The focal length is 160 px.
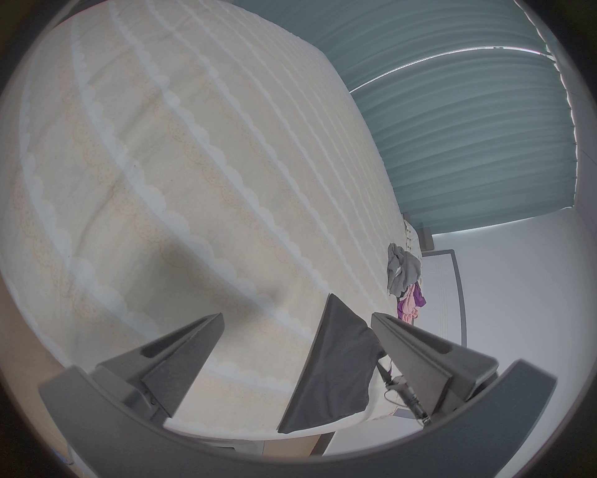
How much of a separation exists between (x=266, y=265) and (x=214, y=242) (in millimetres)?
62

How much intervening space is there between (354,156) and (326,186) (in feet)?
0.948

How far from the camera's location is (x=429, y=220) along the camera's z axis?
150.8cm

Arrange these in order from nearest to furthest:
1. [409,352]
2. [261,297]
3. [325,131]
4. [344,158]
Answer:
[409,352] → [261,297] → [325,131] → [344,158]

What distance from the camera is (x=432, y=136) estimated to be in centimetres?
97.1

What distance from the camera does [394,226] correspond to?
0.834 meters

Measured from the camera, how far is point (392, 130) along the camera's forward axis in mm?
1119

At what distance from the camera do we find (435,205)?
135.9cm

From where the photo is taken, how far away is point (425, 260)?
134.9 centimetres

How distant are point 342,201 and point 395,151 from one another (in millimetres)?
1391

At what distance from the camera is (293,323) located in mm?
190

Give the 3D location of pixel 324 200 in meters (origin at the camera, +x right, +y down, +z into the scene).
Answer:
(0.047, -0.068, 0.282)

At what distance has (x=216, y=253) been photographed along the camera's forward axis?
0.444 feet

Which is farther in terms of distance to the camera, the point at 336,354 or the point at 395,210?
the point at 395,210

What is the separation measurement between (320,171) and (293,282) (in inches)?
8.17

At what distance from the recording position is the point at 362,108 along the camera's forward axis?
43.16 inches

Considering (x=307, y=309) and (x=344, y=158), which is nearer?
(x=307, y=309)

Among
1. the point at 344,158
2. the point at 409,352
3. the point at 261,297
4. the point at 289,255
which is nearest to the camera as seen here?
the point at 409,352

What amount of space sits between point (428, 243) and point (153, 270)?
2026mm

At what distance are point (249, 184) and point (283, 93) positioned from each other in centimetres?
22.9

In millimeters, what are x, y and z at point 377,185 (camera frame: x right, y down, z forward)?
(369, -249, 681)

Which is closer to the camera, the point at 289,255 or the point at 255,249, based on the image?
the point at 255,249

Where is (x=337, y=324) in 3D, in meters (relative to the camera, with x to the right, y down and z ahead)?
(0.066, 0.142, 0.246)
